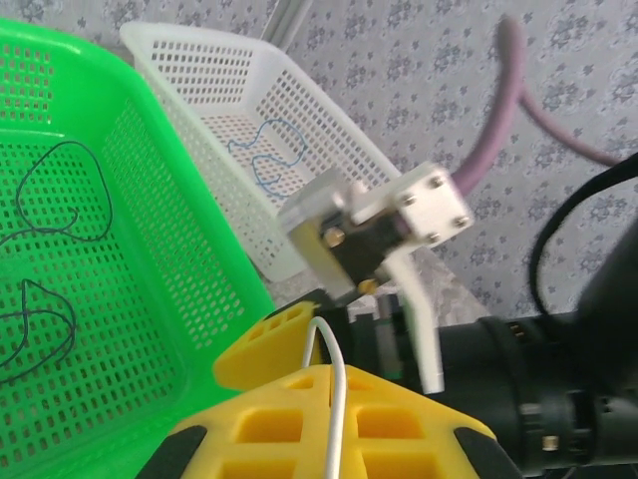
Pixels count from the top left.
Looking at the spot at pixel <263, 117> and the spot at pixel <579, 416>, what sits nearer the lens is the spot at pixel <579, 416>.
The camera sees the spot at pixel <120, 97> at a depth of 37.2 cm.
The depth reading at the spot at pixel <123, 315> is 32.4 cm.
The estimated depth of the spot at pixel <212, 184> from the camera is 40.1 cm.
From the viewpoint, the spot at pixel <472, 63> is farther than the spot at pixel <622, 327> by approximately 51.6 cm.
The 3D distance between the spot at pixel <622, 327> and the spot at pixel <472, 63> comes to 62.2 cm.
